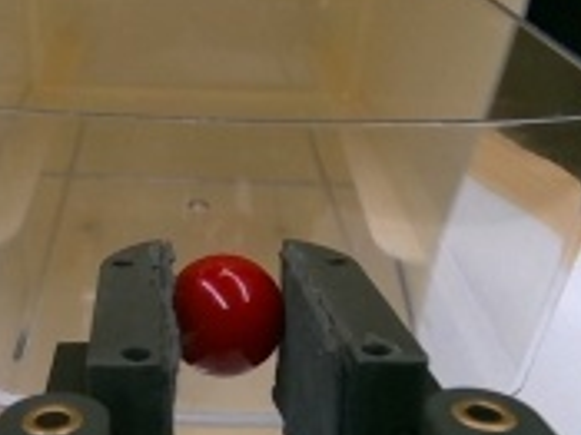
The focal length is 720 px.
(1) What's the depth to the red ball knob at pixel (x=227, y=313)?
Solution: The red ball knob at pixel (x=227, y=313) appears at a camera distance of 0.102 m.
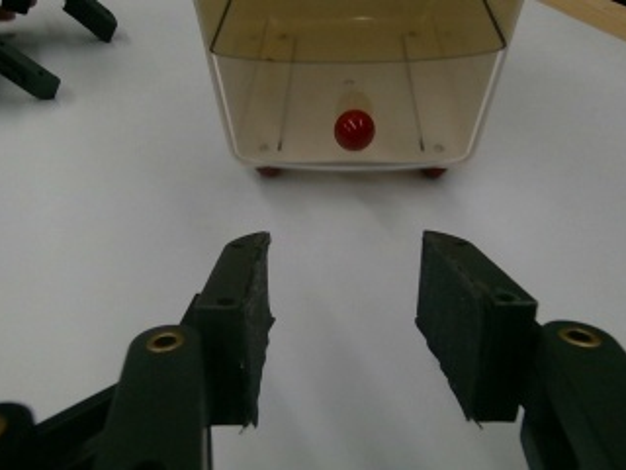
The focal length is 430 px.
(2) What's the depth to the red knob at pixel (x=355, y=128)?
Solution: The red knob at pixel (x=355, y=128) appears at a camera distance of 0.196 m.
